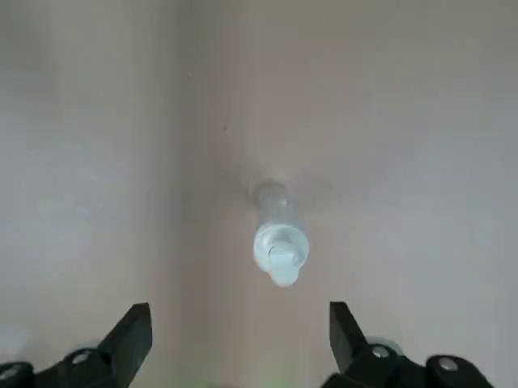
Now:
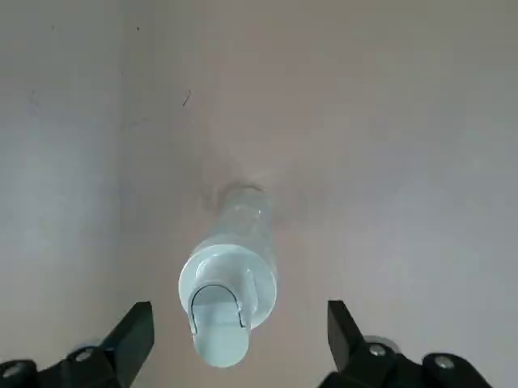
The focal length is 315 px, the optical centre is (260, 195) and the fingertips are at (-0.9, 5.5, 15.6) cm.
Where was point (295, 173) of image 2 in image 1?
[308, 172]
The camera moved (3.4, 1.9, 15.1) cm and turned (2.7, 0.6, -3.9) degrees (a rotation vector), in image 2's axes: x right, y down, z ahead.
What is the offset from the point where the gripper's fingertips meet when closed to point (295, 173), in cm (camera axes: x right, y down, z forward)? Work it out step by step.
Match in image 1: (308, 172)
Lens distortion: small
Without the rotation = (308, 172) rotated by (-2.7, -0.6, 3.9) degrees = (305, 190)
Parallax in y = 190 − 173 = 17 px
Pixels from centre = 190 − 195 = -5 px
Depth = (focal length × move down − pixels from centre × move ahead) ÷ parallax = (315 × 1.9 − (-5) × 15.1) ÷ 17 = (598.5 − (-75.5)) ÷ 17 = 674 ÷ 17 = 39.6 cm
Right of the camera = (x − centre x) × depth ÷ focal length = (295 − 260) × 39.6 ÷ 315 = 4.4 cm
Down from the camera = (y − centre y) × depth ÷ focal length = (173 − 195) × 39.6 ÷ 315 = -2.8 cm
Offset = (right, down, depth) − fingertips = (4.4, -2.8, 39.6) − (-0.9, 5.5, 15.6) = (5.3, -8.3, 24.0) cm
Between the fingers? no
